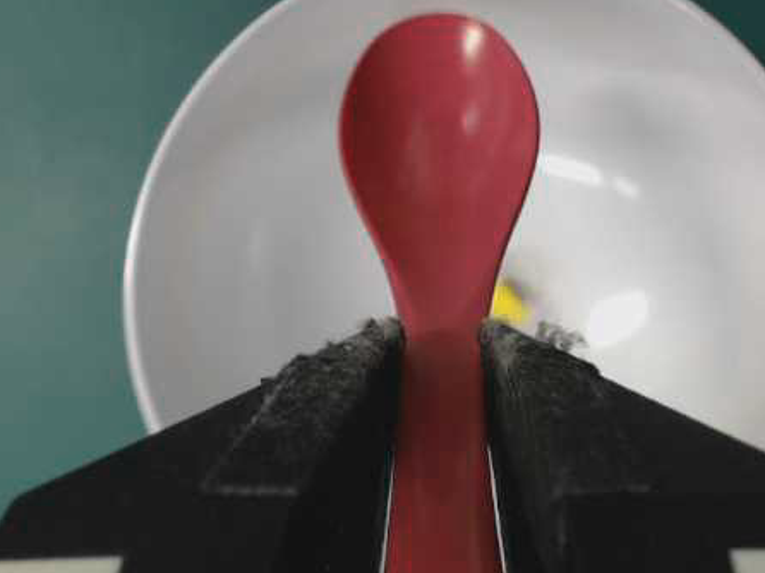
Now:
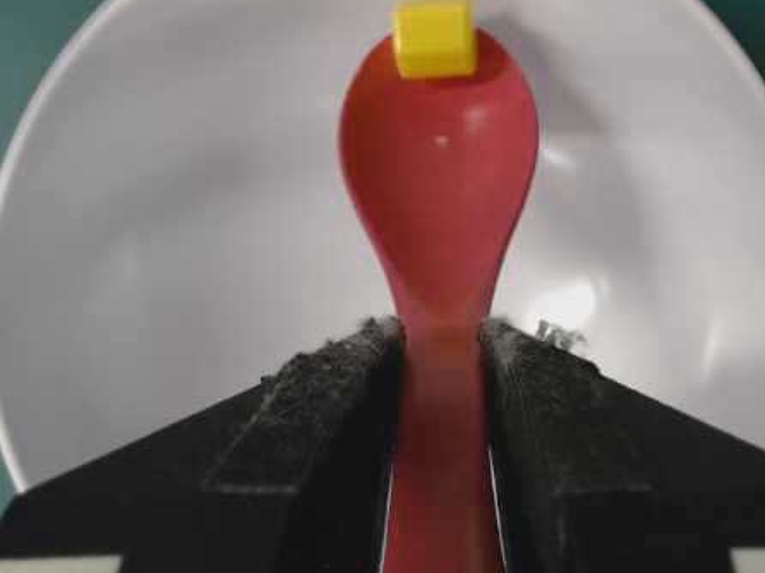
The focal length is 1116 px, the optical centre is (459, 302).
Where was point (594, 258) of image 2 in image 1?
[641, 267]
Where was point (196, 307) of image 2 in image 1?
[289, 290]
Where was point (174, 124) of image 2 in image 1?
[283, 129]
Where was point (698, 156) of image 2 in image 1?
[743, 188]
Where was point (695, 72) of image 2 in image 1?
[746, 117]
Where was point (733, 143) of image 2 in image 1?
out of view
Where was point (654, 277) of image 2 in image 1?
[694, 288]
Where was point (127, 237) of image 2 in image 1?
[237, 226]
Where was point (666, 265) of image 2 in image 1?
[706, 279]
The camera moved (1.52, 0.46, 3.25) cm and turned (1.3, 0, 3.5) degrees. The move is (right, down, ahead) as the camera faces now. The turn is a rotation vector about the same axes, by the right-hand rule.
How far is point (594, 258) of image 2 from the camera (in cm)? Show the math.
Match in image 1: (641, 267)
Lens distortion: small
Without the rotation = (641, 267) rotated by (-1.3, 0, -3.5) degrees = (639, 281)
Shift in x = 639 - 594 = 45 px
Pixels from centre = 639 - 459 = 180 px
Depth = (focal length * move right - pixels from centre * move ahead) / shift = (1116 * 1.52 - 180 * 3.25) / 45 = (1696.32 - 585) / 45 = 1111.32 / 45 = 24.7 cm
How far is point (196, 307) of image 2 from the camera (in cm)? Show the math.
Match in image 1: (289, 290)
Lens distortion: small
Without the rotation = (289, 290) rotated by (-1.3, 0, -3.5) degrees = (289, 326)
Shift in x = 289 - 196 = 93 px
Pixels from centre = 289 - 459 = -170 px
Depth = (focal length * move right - pixels from centre * move ahead) / shift = (1116 * 1.52 - (-170) * 3.25) / 93 = (1696.32 - (-552.5)) / 93 = 2248.82 / 93 = 24.2 cm
